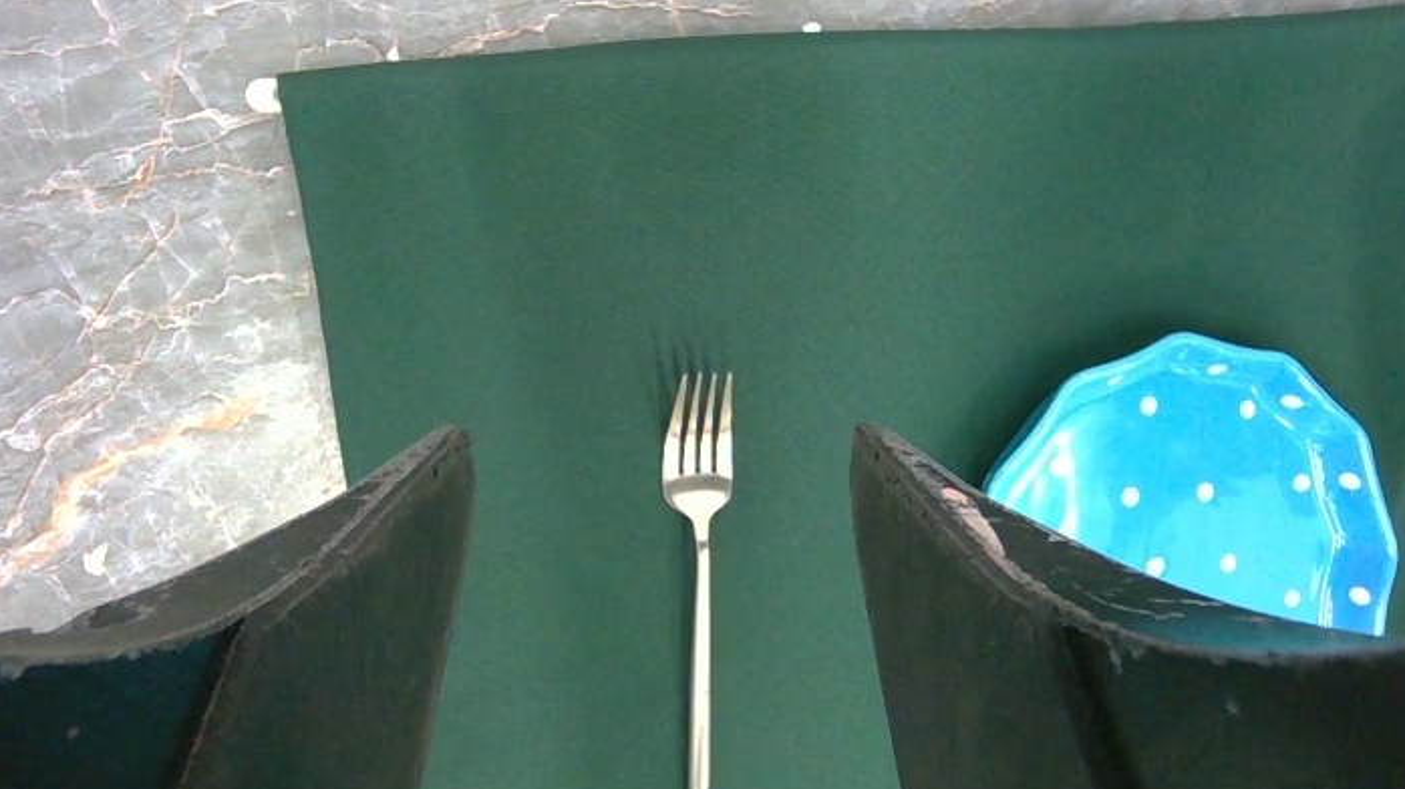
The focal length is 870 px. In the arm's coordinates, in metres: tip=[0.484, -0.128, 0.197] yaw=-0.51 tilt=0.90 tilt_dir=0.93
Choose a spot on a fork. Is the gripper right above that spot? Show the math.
Fork: at (701, 435)
Spot straight below the gripper: (587, 392)
Error right in the image ≈ 0.042 m
Error up in the image ≈ -0.018 m
Image right, in the arm's axes = (cos(yaw), sin(yaw)) = (cos(-0.51), sin(-0.51)) = (0.873, -0.488)
Image up, in the arm's axes = (-sin(yaw), cos(yaw)) = (0.488, 0.873)
Move = error right * image right + error up * image up = 0.042 * (0.873, -0.488) + (-0.018) * (0.488, 0.873) = (0.028, -0.036) m
Goal = tip + move = (0.484, -0.128) + (0.028, -0.036) = (0.512, -0.164) m
Length of the move = sqrt(0.028^2 + (-0.036)^2) = 0.046 m
Lined up (within 0.02 m)? 0.046 >= 0.02, so no
